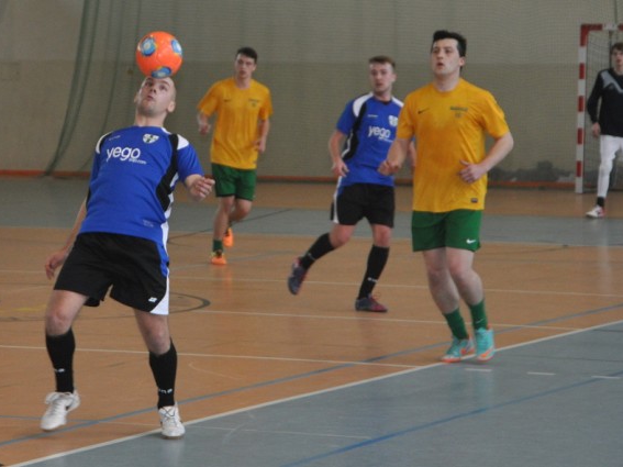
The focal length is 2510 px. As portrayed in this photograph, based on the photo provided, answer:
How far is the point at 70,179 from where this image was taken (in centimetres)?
4665

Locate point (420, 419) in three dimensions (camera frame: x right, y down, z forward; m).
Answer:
(0.52, 0.90, 12.09)

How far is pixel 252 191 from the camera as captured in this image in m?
25.8

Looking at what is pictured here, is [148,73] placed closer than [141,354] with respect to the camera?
Yes

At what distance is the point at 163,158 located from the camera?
38.0 ft

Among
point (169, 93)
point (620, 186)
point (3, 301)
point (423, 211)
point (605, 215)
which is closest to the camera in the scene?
point (169, 93)

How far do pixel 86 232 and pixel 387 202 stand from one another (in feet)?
26.8

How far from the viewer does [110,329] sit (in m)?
17.3

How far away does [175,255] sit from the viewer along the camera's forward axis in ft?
85.5

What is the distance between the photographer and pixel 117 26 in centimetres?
4708

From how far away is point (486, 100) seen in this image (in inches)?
589

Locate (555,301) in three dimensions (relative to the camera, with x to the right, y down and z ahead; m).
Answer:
(1.93, 0.54, 19.82)

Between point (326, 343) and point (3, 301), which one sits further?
point (3, 301)

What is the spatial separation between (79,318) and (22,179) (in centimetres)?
2860

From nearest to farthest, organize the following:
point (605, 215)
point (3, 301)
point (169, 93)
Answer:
point (169, 93) → point (3, 301) → point (605, 215)

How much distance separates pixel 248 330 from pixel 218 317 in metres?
1.13

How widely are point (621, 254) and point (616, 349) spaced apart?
1018cm

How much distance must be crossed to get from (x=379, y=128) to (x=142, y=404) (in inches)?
282

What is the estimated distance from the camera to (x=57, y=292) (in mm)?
11341

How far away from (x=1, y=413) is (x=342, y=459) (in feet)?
7.76

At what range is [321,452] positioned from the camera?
1083 centimetres

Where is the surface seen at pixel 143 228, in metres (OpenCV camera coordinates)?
(-0.77, -0.03, 11.48)

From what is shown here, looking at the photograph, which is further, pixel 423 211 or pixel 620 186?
pixel 620 186
